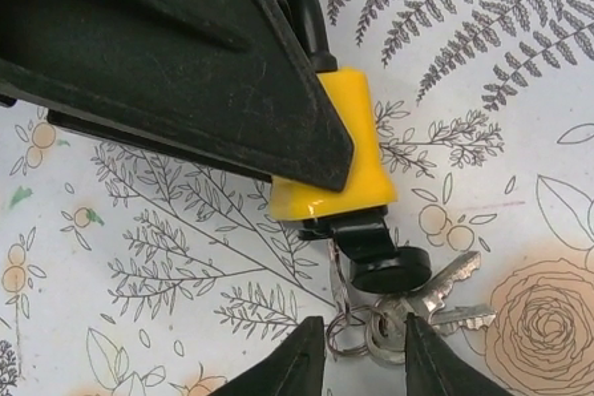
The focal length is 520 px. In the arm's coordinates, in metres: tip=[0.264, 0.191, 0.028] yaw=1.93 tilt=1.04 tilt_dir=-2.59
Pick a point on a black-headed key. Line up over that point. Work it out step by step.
Black-headed key: at (388, 262)
Going straight down, the gripper lands at: (376, 328)
Offset right in the image ≈ 0.011 m
Offset up in the image ≈ 0.017 m
Image right, in the arm's axes = (cos(yaw), sin(yaw)) = (cos(1.93), sin(1.93)) = (-0.352, 0.936)
Image up, in the arm's axes = (-sin(yaw), cos(yaw)) = (-0.936, -0.352)
Move = offset right × image right + offset up × image up = 0.011 × (-0.352, 0.936) + 0.017 × (-0.936, -0.352) = (-0.020, 0.004) m
Target = tip + move = (0.264, 0.191) + (-0.020, 0.004) = (0.244, 0.195) m
Distance to move = √((-0.020)² + 0.004²) = 0.02040 m
Already lined up (within 0.02 m)? 0.02040 ≥ 0.02, so no
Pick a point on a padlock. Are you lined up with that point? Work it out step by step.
Padlock: at (358, 109)
Going straight down, the gripper lands at: (376, 328)
Offset right in the image ≈ 0.009 m, ignoring height (the point only appears left of the landing spot because of the viewpoint)
Offset up in the image ≈ 0.051 m
Image right, in the arm's axes = (cos(yaw), sin(yaw)) = (cos(1.93), sin(1.93)) = (-0.352, 0.936)
Image up, in the arm's axes = (-sin(yaw), cos(yaw)) = (-0.936, -0.352)
Move = offset right × image right + offset up × image up = 0.009 × (-0.352, 0.936) + 0.051 × (-0.936, -0.352) = (-0.051, -0.010) m
Target = tip + move = (0.264, 0.191) + (-0.051, -0.010) = (0.213, 0.181) m
Distance to move = √((-0.051)² + (-0.010)²) = 0.052 m
Lined up (within 0.02 m)? 0.052 ≥ 0.02, so no
